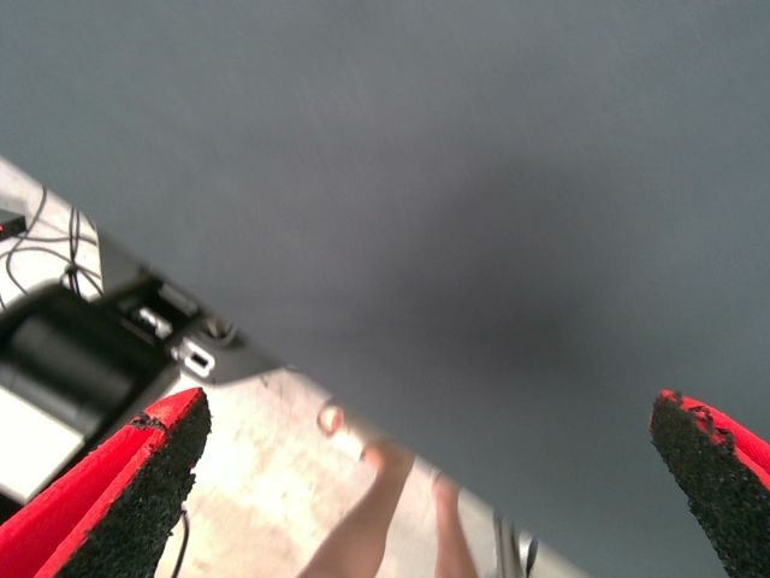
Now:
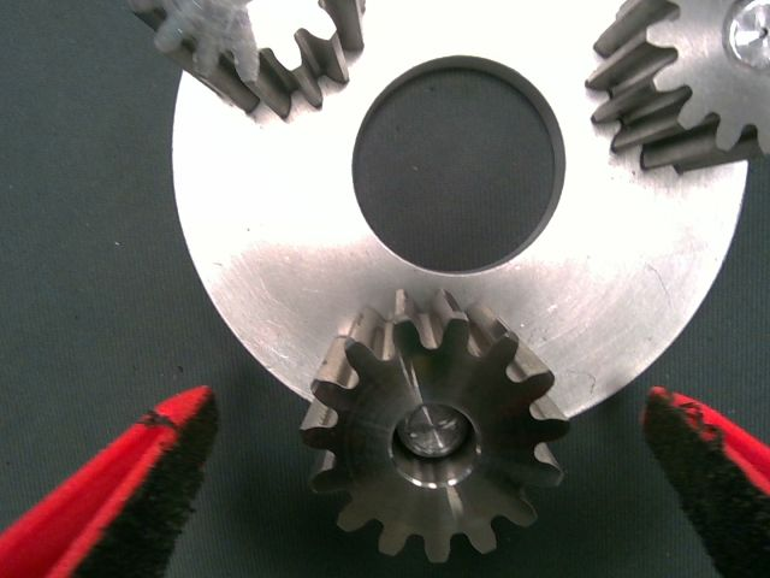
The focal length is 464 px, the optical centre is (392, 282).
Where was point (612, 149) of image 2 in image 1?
out of view
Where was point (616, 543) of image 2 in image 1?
out of view
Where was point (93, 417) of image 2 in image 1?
out of view
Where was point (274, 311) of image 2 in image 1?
out of view
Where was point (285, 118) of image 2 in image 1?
out of view
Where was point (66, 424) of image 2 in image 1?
out of view
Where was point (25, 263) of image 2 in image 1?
out of view
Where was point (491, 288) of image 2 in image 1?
out of view
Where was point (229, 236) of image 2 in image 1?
out of view
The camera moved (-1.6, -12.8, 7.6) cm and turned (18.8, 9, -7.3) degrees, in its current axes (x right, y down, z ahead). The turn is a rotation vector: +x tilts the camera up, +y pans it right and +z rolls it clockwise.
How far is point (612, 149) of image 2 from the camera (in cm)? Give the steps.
In image 1: out of view, so can't triangulate
Depth by eye ≈ 10.5 cm
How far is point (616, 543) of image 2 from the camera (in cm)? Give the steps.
In image 1: out of view, so can't triangulate
Depth by eye ≈ 13.1 cm
